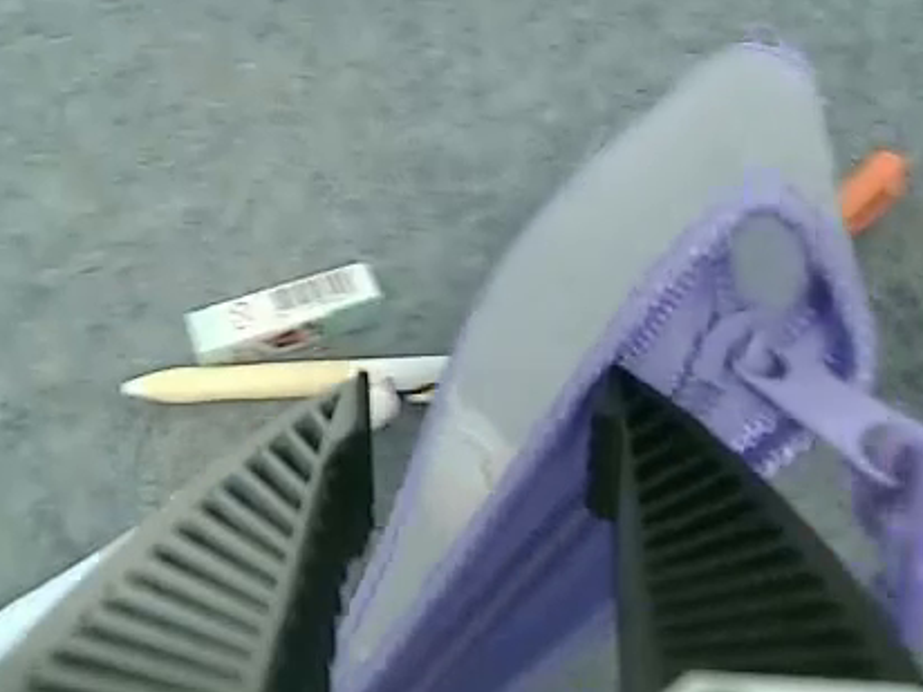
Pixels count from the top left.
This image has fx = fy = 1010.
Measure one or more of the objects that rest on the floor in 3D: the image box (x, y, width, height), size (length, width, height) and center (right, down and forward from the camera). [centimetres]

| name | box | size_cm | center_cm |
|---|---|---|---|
| small white box | [186, 262, 197, 103] | [5.9, 1.8, 1.6] | [-5.5, -0.7, 32.3] |

